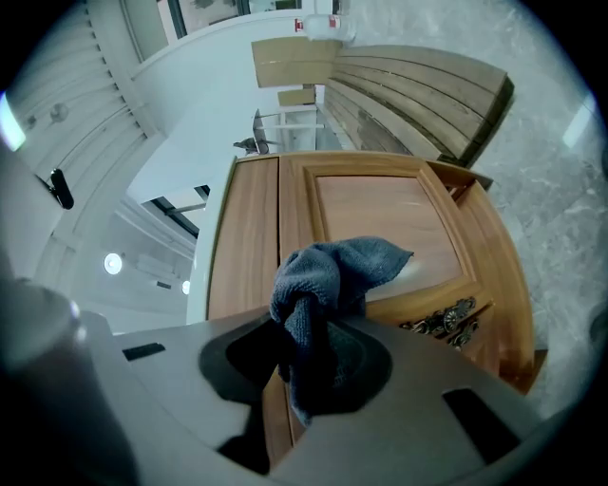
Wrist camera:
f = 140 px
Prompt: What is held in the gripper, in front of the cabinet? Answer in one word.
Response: Cloth

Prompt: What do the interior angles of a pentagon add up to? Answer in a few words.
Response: 540 degrees

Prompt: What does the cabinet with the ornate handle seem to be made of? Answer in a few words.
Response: Brown wood

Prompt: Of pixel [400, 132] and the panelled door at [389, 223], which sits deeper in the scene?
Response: pixel [400, 132]

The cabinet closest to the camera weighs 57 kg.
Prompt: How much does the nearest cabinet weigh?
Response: The nearest cabinet weighs 57 kg.

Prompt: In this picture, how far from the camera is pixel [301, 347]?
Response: 0.078 m

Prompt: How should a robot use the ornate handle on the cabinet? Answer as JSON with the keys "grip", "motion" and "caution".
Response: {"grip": "firm but gentle", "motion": "pull slowly and steadily", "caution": "avoid scratching the surface around it"}

